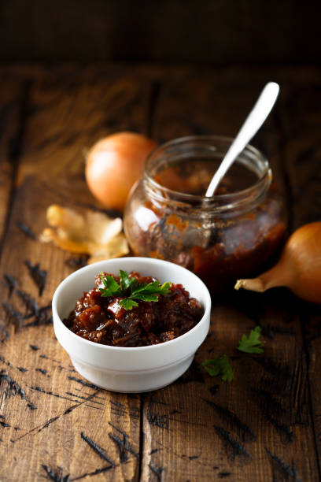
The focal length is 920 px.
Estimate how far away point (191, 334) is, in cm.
53.2
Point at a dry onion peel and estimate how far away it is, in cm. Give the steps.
Location: (85, 233)
Opposite edges: (48, 222), (127, 245)
Apparent size = √((127 − 48)² + (245 − 222)²) = 82 px
Physical size ≈ 6.1 cm
Depth = focal length × physical size / apparent size = 920 × 6.1 / 82 = 68.4 cm
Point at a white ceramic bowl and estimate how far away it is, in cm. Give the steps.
Location: (130, 358)
Opposite edges: (54, 325), (205, 336)
Apparent size = √((205 − 54)² + (336 − 325)²) = 151 px
Physical size ≈ 8.9 cm
Depth = focal length × physical size / apparent size = 920 × 8.9 / 151 = 54.2 cm
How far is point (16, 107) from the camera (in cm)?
85.0
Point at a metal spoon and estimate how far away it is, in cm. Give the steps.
Location: (246, 132)
Opposite edges: (206, 196), (277, 83)
Apparent size = √((277 − 206)² + (196 − 83)²) = 133 px
Physical size ≈ 8.9 cm
Depth = focal length × physical size / apparent size = 920 × 8.9 / 133 = 61.6 cm
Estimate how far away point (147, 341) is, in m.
0.536
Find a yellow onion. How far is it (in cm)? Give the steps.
Location: (116, 166)
Opposite edges: (98, 200), (134, 133)
Apparent size = √((134 − 98)² + (200 − 133)²) = 76 px
Physical size ≈ 5.8 cm
Depth = focal length × physical size / apparent size = 920 × 5.8 / 76 = 70.2 cm
